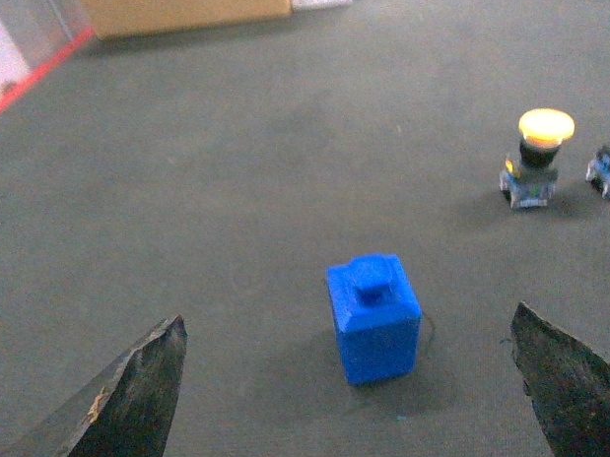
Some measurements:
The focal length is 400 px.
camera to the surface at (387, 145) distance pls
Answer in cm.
Approximately 46.2 cm
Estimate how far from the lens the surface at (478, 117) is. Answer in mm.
Approximately 481 mm
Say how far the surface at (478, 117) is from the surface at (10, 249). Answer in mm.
Approximately 539 mm
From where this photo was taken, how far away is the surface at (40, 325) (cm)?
Approximately 33.2 cm
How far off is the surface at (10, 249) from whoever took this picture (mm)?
Approximately 412 mm
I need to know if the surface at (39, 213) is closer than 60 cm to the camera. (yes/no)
Yes
